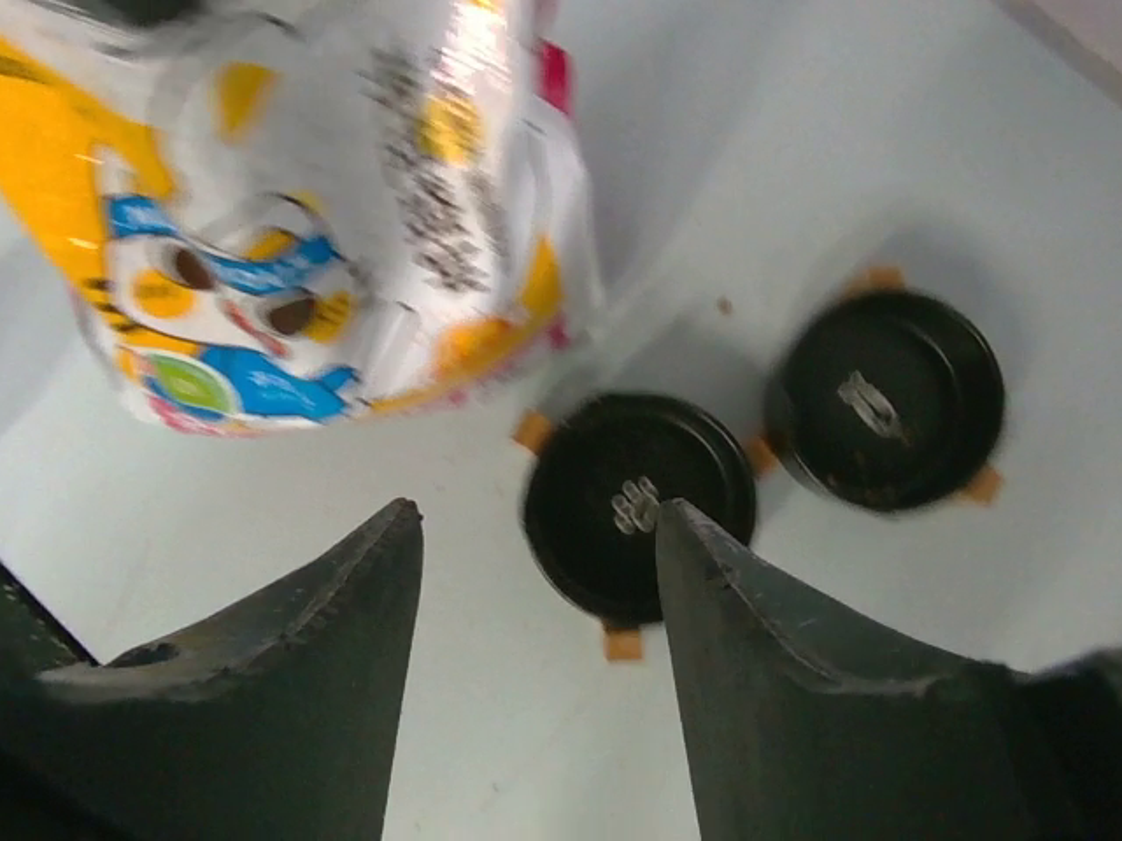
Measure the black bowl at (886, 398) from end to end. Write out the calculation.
Real size ≈ 12.5 cm
Opposite edges: (826, 492), (957, 312)
Size in pixels = √((957 − 826)² + (492 − 312)²) = 223 px
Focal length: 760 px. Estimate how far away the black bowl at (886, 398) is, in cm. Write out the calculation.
Depth = focal length × real size ÷ size in pixels = 760 × 12.5 ÷ 223 = 42.6 cm
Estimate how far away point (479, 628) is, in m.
0.46
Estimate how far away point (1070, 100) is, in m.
0.49
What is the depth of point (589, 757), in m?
0.45
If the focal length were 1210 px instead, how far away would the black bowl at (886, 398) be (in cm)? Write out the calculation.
Depth = focal length × real size ÷ size in pixels = 1210 × 12.5 ÷ 223 = 67.8 cm
